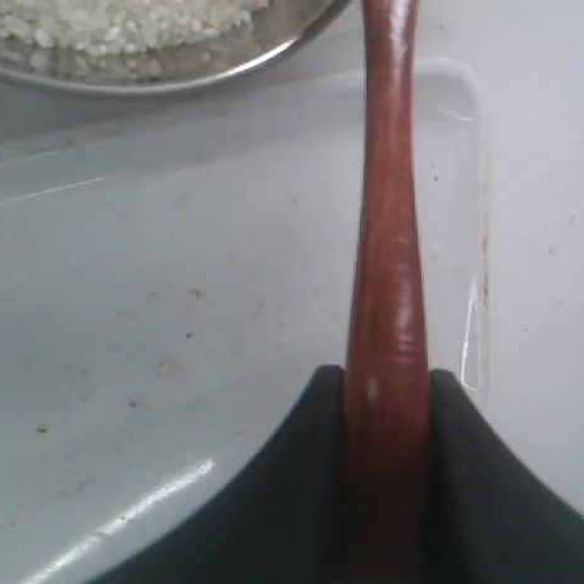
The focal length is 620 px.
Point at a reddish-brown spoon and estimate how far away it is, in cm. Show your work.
Position in the image: (385, 365)
Opposite edges: (352, 301), (422, 302)
Span in pixels = √((422 - 352)² + (302 - 301)²) = 70 px
True span ≈ 1.1 cm
Depth = focal length · true span / span in pixels = 620 · 1.1 / 70 = 9.7 cm
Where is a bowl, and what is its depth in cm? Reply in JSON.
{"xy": [188, 68], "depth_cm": 14.7}
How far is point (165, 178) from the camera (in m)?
0.200
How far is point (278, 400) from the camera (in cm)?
25.1
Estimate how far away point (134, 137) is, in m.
0.191
